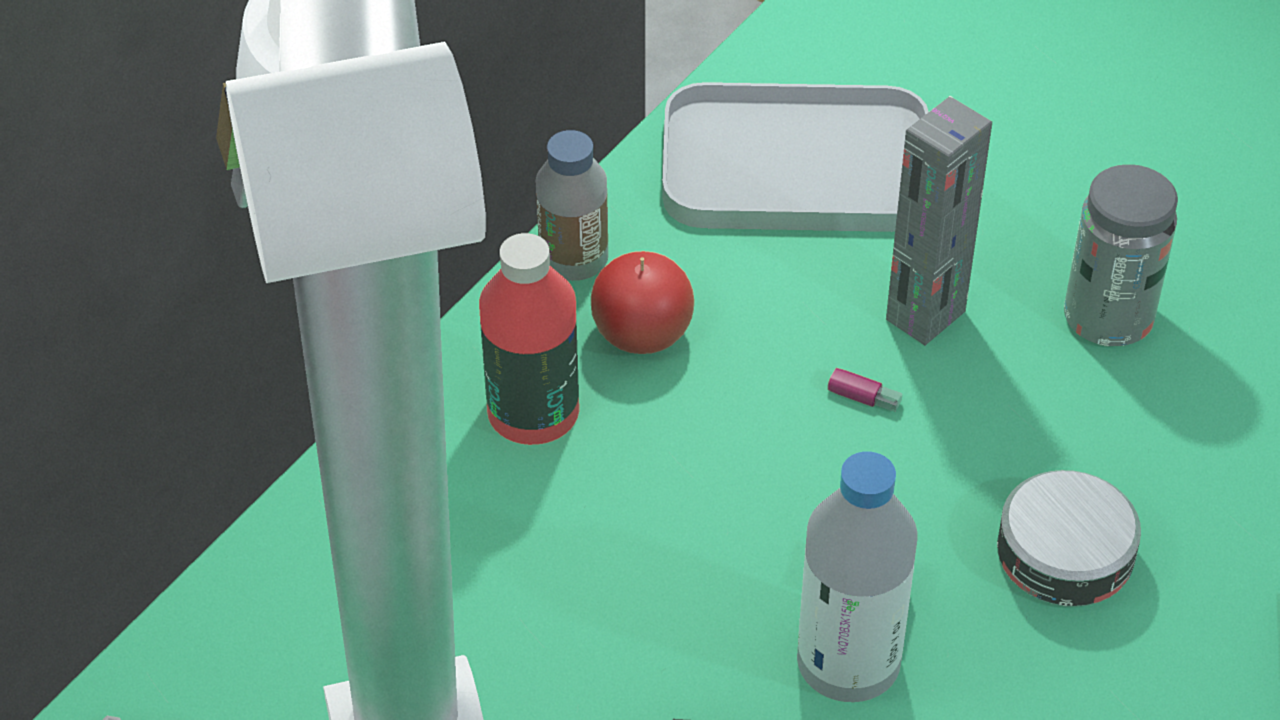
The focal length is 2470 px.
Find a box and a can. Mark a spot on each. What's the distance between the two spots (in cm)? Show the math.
Box: at (937, 219), depth ≈ 156.3 cm
Can: at (1068, 538), depth ≈ 150.2 cm
Difference across the image ≈ 21.0 cm
Depth difference = 156.3 − 150.2 = 6.1 cm
Distance = √(difference across the image² + depth difference²) = √(21.0² + 6.1²) = 21.9 cm
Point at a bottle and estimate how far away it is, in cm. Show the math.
Position in the image: (529, 345)
Edges: (482, 341), (576, 336)
Apparent span = √((576 − 482)² + (341 − 336)²) = 94 px
Real span ≈ 5.9 cm
Depth = focal length × real span ÷ apparent span = 2470 × 5.9 ÷ 94 = 155.0 cm
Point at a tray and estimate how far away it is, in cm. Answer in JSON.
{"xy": [786, 155], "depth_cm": 176.8}
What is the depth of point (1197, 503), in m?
1.564
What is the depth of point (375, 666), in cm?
117.6
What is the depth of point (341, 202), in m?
0.830
